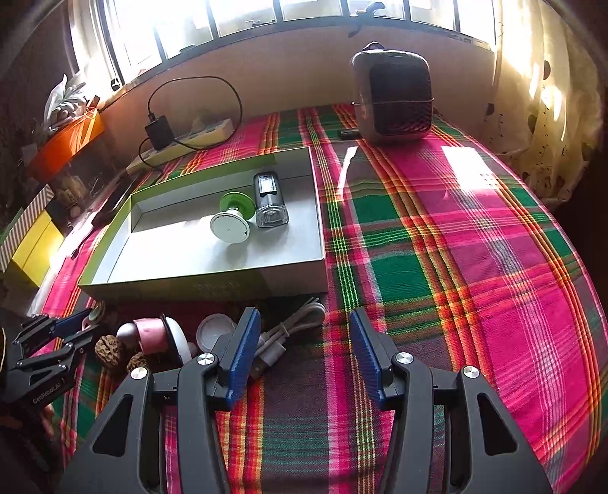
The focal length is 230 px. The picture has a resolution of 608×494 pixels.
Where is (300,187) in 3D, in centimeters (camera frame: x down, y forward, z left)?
(-6.9, 23.3, 0.2)

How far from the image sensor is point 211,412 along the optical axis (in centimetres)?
5.5

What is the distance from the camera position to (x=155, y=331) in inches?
4.50

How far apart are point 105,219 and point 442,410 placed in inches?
19.00

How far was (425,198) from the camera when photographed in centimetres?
20.1

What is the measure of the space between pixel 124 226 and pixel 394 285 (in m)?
0.30

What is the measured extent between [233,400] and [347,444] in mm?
74

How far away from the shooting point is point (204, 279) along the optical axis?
0.454ft

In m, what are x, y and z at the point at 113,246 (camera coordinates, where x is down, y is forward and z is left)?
(-0.011, 0.211, 0.224)

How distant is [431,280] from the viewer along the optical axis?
0.482 ft

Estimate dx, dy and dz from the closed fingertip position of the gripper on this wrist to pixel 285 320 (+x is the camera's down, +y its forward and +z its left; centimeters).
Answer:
(0.5, 1.3, 1.2)

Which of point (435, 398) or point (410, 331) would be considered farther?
point (410, 331)

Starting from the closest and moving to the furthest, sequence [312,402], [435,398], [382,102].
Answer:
[435,398] → [312,402] → [382,102]

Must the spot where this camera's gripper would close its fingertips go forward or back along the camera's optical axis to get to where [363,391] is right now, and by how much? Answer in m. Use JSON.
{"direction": "back", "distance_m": 0.018}

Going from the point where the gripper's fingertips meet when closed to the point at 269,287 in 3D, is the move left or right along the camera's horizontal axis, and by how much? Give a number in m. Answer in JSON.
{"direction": "left", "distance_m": 0.022}

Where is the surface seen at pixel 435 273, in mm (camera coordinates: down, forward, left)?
(13, 150, -96)

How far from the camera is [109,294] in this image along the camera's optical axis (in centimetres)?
15.8

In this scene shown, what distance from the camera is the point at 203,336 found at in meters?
0.13

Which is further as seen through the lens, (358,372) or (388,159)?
(388,159)

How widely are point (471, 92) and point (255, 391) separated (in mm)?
724

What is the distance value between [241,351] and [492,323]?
0.16 metres

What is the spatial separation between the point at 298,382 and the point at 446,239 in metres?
0.15

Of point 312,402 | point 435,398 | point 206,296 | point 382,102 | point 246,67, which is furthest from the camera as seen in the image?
point 246,67

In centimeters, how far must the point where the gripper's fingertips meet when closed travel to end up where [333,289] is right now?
3.6

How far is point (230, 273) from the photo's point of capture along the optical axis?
0.14 metres

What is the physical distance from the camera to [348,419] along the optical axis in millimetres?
102

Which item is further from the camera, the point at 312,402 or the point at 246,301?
the point at 246,301
